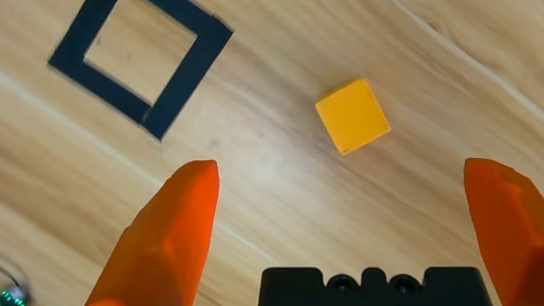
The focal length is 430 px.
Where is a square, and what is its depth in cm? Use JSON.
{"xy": [187, 82], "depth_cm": 32.3}
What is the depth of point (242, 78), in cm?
32.2
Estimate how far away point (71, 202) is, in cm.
34.2
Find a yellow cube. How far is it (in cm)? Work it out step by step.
Position in the image: (353, 114)
Edge pixels: (338, 89), (367, 143)
Apparent size = sqrt((367 - 338)**2 + (143 - 89)**2) = 61 px
Physical size ~ 4.1 cm
Distance = focal length * physical size / apparent size = 430 * 4.1 / 61 = 28.9 cm
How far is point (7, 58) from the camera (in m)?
0.321
